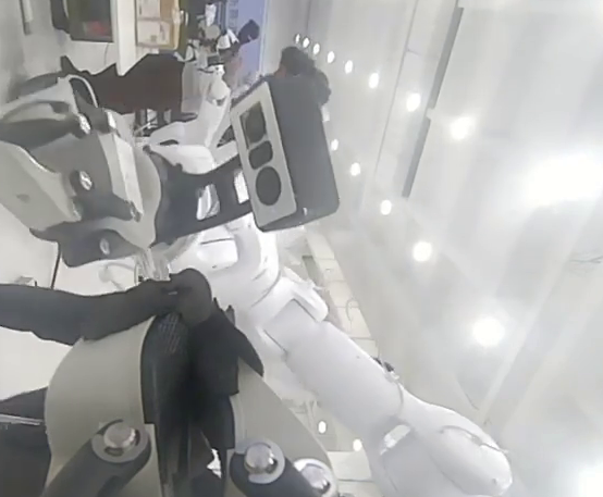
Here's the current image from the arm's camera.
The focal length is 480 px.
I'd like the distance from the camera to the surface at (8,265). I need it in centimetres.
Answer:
About 203.9 cm.
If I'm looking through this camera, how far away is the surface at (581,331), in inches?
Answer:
About 167.6 in.
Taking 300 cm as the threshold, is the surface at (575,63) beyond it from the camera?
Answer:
Yes.
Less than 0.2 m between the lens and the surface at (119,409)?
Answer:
Yes.
